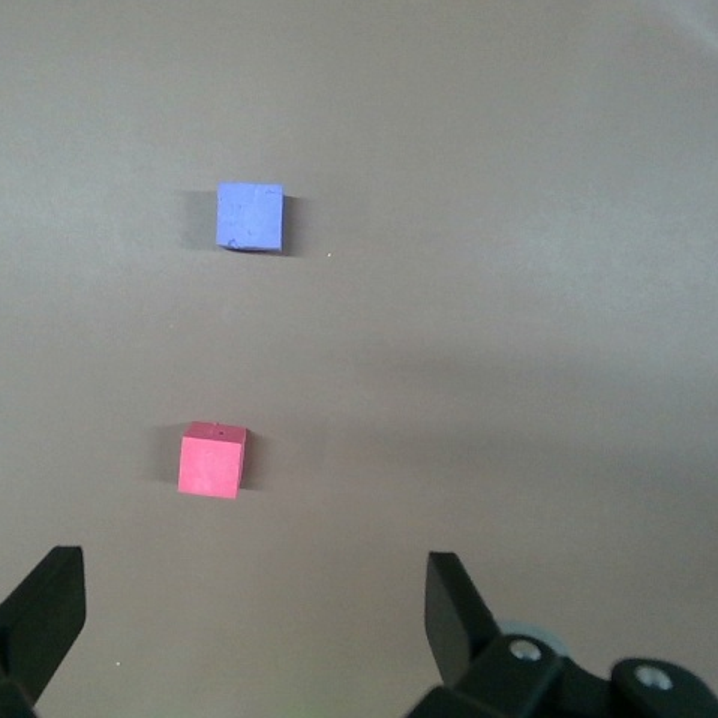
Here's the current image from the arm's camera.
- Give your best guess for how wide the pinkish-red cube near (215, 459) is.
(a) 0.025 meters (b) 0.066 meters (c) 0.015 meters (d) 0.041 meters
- (b)
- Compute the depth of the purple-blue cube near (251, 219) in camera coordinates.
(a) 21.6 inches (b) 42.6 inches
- (a)
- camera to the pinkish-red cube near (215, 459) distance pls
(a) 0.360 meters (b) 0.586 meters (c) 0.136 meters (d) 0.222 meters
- (b)
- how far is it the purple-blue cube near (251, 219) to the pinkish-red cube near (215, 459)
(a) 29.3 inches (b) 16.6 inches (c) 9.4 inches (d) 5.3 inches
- (c)
